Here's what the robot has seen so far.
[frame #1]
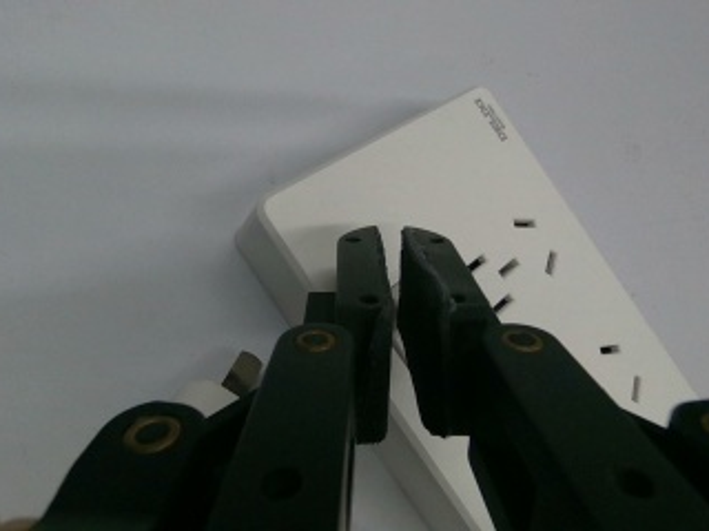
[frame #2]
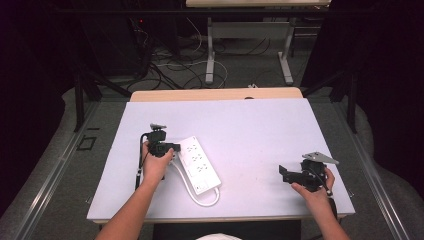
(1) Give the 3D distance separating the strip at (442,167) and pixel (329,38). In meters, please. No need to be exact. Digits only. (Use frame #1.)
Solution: 0.06
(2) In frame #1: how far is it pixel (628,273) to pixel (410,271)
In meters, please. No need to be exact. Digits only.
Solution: 0.13
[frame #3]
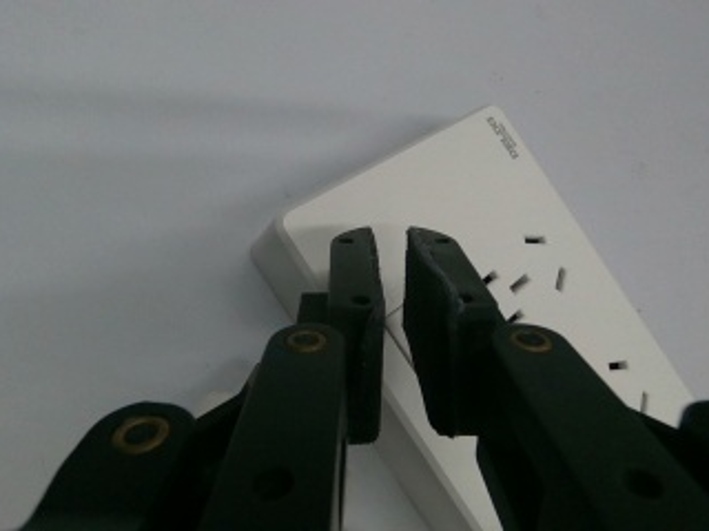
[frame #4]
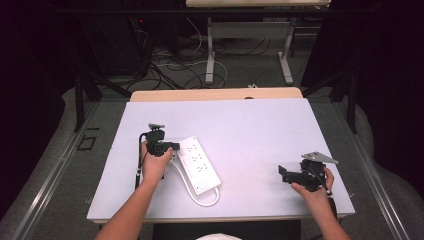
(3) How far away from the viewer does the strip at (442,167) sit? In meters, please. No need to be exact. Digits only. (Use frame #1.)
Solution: 0.13
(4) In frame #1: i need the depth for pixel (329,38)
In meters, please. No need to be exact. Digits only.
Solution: 0.16
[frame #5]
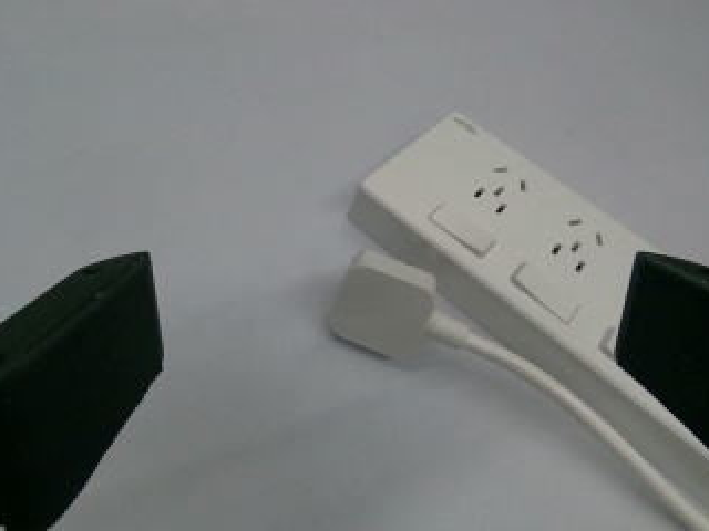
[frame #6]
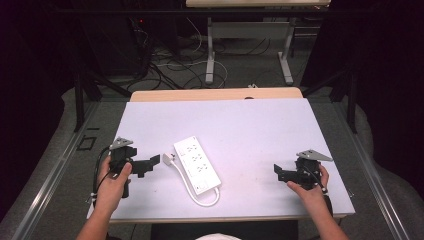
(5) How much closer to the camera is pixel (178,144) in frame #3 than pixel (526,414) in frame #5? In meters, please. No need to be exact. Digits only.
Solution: 0.07
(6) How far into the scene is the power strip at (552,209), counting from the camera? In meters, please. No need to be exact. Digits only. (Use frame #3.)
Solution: 0.14
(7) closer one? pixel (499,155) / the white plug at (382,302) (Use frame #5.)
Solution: white plug at (382,302)
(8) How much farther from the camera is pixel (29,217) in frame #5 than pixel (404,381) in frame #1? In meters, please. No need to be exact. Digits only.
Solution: 0.10
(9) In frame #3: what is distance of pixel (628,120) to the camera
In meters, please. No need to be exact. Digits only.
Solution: 0.21
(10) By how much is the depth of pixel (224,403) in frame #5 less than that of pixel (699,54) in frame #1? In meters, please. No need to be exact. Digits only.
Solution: 0.07
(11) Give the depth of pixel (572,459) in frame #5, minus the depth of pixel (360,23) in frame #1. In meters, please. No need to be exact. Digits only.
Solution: 0.03
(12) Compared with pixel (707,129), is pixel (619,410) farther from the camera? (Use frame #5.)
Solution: no
